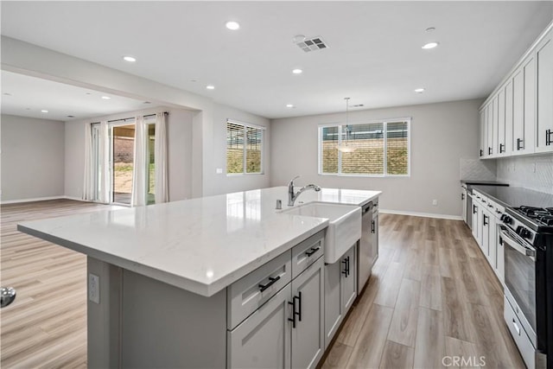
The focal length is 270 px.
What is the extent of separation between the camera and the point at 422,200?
21.8 ft

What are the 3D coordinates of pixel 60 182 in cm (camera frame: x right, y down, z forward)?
(-767, -6, 969)

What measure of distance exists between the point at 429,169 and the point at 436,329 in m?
5.28

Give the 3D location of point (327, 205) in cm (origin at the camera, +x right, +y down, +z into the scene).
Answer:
(47, 19, 249)

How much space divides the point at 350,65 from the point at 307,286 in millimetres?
3602

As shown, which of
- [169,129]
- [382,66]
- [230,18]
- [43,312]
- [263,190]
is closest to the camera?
[43,312]

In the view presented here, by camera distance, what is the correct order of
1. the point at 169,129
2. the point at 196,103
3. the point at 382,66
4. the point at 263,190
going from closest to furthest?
the point at 263,190 < the point at 382,66 < the point at 196,103 < the point at 169,129

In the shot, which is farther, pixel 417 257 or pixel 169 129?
pixel 169 129

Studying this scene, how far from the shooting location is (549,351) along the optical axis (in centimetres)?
149

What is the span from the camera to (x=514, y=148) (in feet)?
10.8

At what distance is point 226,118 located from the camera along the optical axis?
6.96 metres

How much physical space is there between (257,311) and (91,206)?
28.2 ft

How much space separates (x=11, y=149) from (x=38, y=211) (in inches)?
124

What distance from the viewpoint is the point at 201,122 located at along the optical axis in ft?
19.7

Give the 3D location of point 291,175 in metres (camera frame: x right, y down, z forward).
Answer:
(0.47, -0.27, 8.46)

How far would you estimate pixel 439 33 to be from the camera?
120 inches

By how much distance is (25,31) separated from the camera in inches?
122

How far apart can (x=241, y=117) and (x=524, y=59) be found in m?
5.83

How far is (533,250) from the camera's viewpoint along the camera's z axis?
1590 mm

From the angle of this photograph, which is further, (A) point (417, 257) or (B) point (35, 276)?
(A) point (417, 257)

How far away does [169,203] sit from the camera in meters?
2.36

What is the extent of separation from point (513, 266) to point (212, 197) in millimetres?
2557
